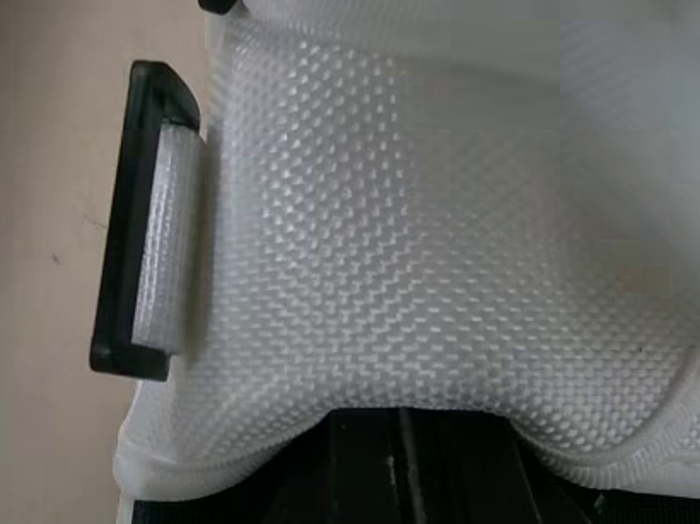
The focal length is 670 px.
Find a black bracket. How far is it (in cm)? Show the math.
Pixel: (161, 103)
Edges: (127, 376), (167, 67)
Size in pixels = √((167 − 127)² + (376 − 67)²) = 312 px
Real size ≈ 3.5 cm
Distance = focal length × real size ÷ size in pixels = 670 × 3.5 ÷ 312 = 7.5 cm
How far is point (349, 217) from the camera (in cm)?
7.0
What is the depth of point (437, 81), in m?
0.071
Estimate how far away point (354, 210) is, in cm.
7.0
